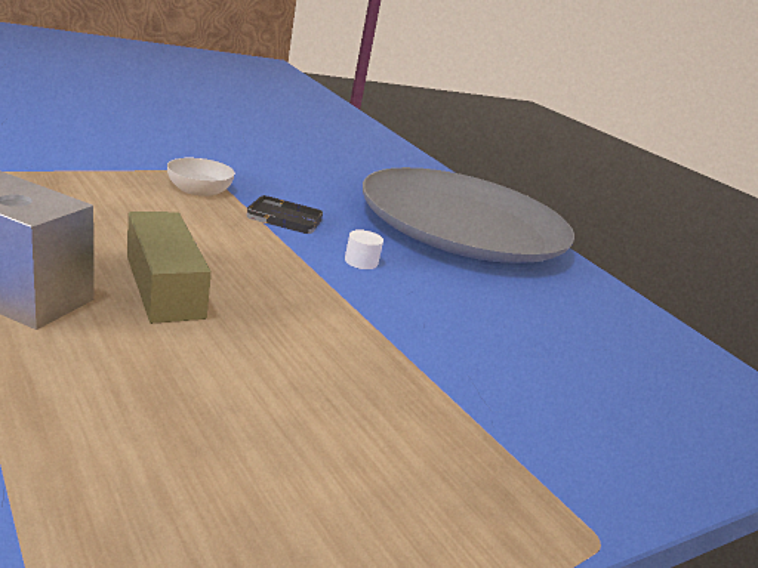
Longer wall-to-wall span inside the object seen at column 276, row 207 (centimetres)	7.1
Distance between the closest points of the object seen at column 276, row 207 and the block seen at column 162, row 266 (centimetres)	12.5
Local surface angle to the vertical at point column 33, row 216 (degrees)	89
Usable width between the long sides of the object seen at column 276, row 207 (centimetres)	5.0
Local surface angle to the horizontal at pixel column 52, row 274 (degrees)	90
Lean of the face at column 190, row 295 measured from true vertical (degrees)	0
